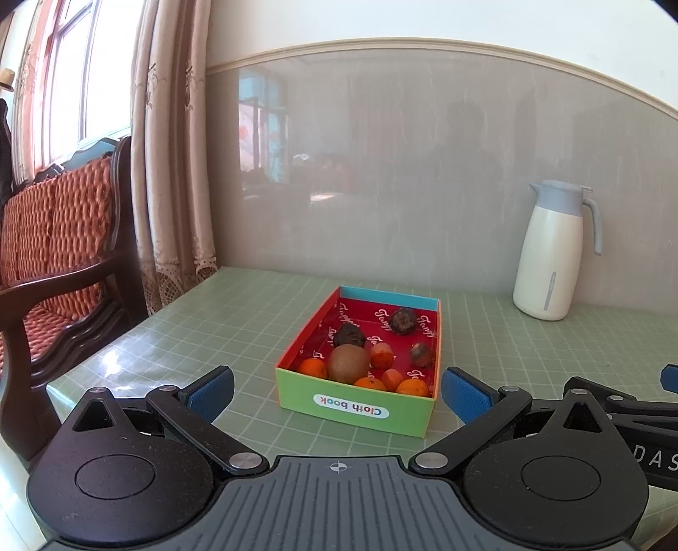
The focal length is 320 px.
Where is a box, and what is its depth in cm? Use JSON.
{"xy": [380, 410], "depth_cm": 28.9}
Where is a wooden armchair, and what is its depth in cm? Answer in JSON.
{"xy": [93, 261], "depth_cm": 62.8}
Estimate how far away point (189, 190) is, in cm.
67.7
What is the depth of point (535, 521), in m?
0.036
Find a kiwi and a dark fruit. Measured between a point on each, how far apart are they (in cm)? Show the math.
Kiwi: at (349, 360), depth: about 34.8 cm
Dark fruit: at (403, 320), depth: about 47.0 cm
Difference in the image plane: about 9.2 cm
Depth difference = 47.0 - 34.8 = 12.2 cm
Straight-line distance = sqrt(difference in the image plane^2 + depth difference^2) = sqrt(9.2^2 + 12.2^2) = 15.3 cm
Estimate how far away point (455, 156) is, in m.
0.573
